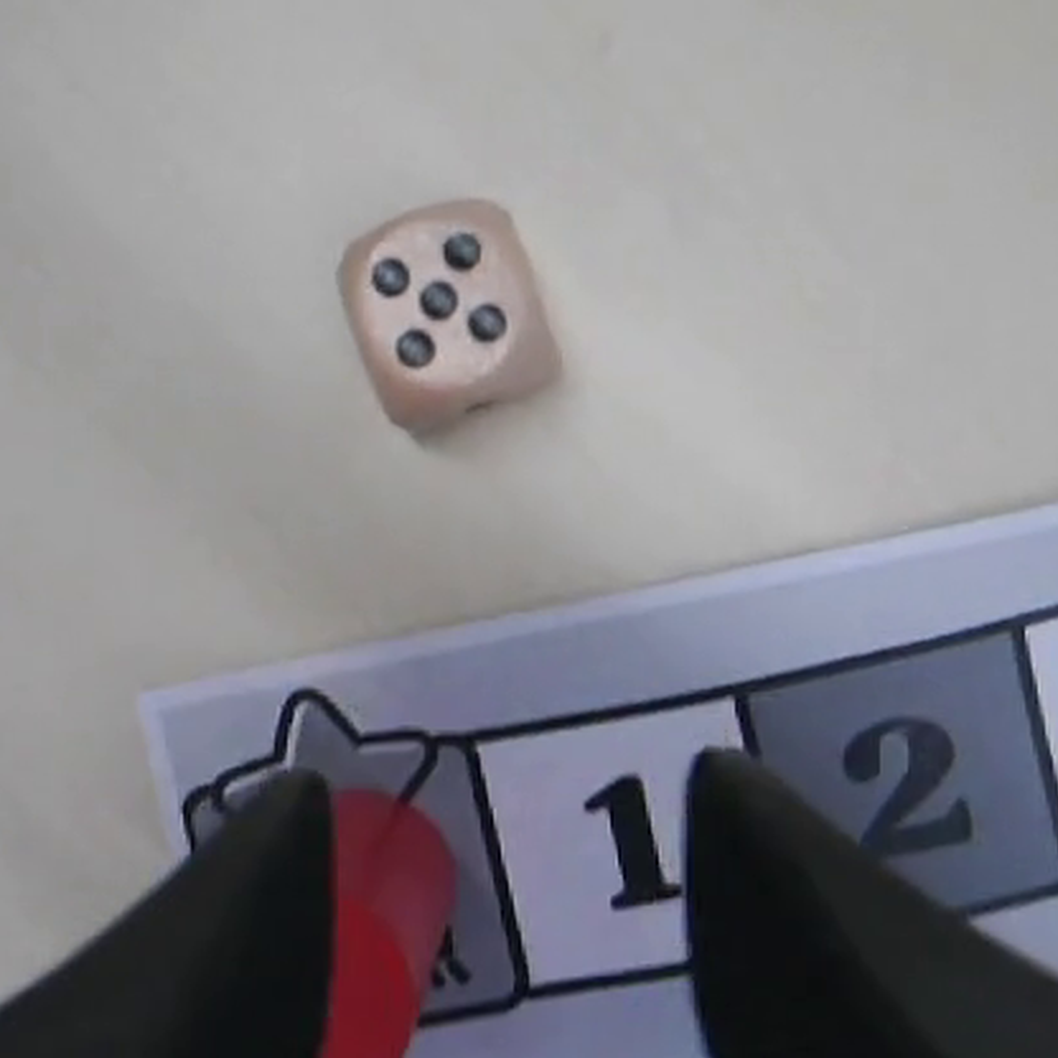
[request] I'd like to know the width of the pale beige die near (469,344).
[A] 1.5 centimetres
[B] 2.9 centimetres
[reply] B
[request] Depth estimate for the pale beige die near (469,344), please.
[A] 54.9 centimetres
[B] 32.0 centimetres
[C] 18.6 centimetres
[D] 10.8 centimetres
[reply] C
